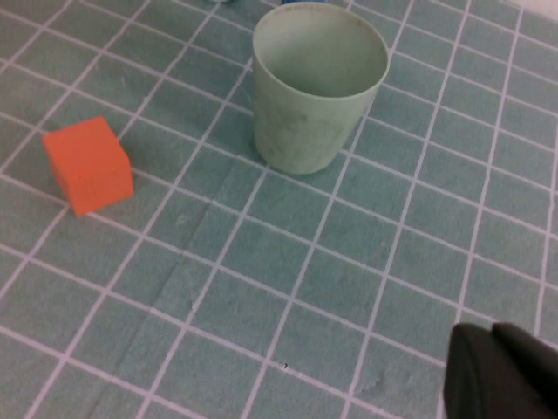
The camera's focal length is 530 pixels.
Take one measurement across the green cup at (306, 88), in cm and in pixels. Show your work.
Physical size ≈ 7.0 cm
Edge pixels: (255, 88), (377, 88)
Size in the image = 377 - 255 = 122 px
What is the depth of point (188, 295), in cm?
30.8
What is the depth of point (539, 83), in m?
0.465
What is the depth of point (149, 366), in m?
0.284
